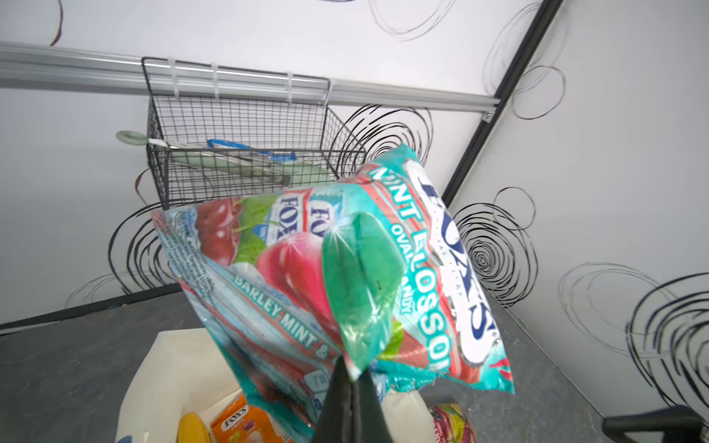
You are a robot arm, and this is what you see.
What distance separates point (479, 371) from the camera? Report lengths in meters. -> Around 0.103 meters.
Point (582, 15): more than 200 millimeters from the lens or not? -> Yes.
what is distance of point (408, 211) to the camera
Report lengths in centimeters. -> I'd estimate 10.3 centimeters.
